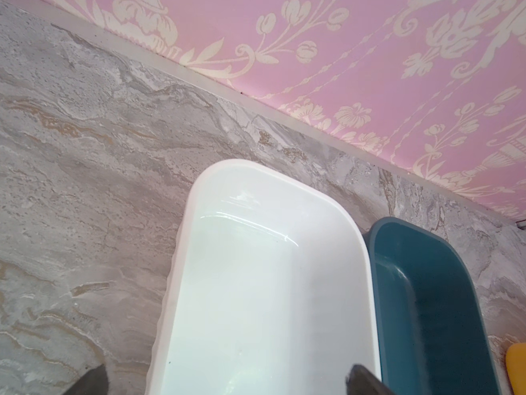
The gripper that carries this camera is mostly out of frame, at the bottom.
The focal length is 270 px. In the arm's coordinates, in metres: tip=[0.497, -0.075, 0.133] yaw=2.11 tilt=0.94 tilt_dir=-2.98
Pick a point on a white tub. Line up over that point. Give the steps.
White tub: at (266, 322)
Where the gripper would land: (151, 364)
Offset right in the picture ≈ 0.097 m
Offset up in the picture ≈ 0.028 m
Picture right, in the arm's axes = (cos(yaw), sin(yaw)) = (cos(2.11), sin(2.11)) = (-0.513, 0.858)
Picture up, in the arm's axes = (-sin(yaw), cos(yaw)) = (-0.858, -0.513)
Move = offset right * picture right + offset up * picture up = 0.097 * (-0.513, 0.858) + 0.028 * (-0.858, -0.513) = (-0.074, 0.069) m
Target = tip + move = (0.497, -0.075) + (-0.074, 0.069) = (0.423, -0.006) m
Length of the move = sqrt((-0.074)^2 + 0.069^2) = 0.101 m
Lined up to begin with (within 0.02 m)? 0.101 >= 0.02, so no
